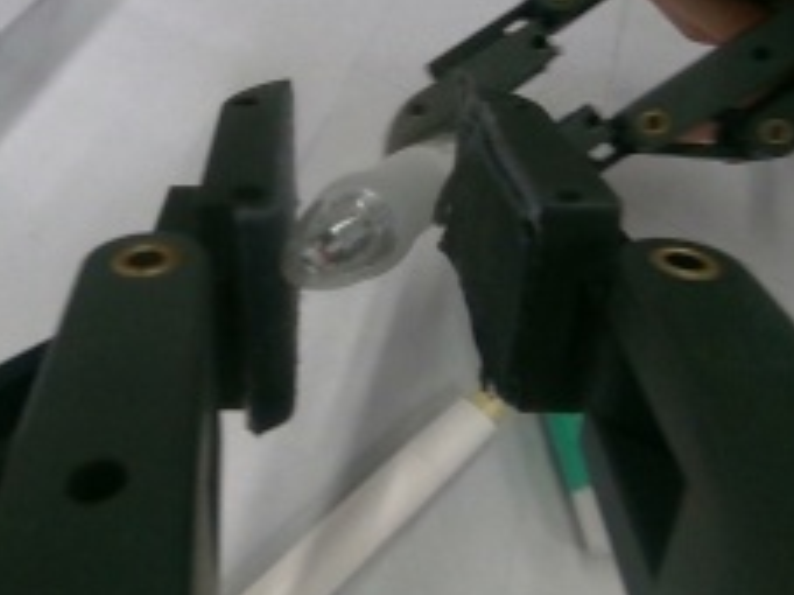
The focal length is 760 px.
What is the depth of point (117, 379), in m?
0.064
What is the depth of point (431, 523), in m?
0.188
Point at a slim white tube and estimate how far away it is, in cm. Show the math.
Position in the image: (365, 519)
Edges: (344, 503), (383, 544)
Size in pixels = √((383 − 344)² + (544 − 503)²) = 57 px
Real size ≈ 1.2 cm
Depth = focal length × real size ÷ size in pixels = 760 × 1.2 ÷ 57 = 16.0 cm
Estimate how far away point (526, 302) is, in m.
0.086
